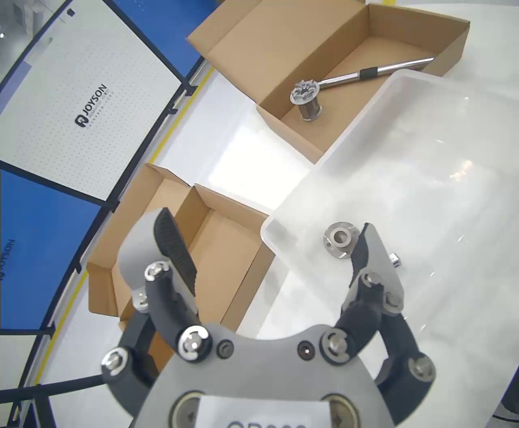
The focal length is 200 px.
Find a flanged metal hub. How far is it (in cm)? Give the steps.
Location: (339, 238)
Edge pixels: (332, 255), (347, 222)
Apparent size = √((347 - 332)² + (255 - 222)²) = 36 px
Real size ≈ 5.4 cm
Distance = focal length · real size / apparent size = 200 · 5.4 / 36 = 30.0 cm
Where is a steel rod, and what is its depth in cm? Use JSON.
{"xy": [376, 73], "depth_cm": 34.7}
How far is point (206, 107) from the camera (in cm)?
149.8
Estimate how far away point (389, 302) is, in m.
0.078
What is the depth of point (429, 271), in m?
0.232
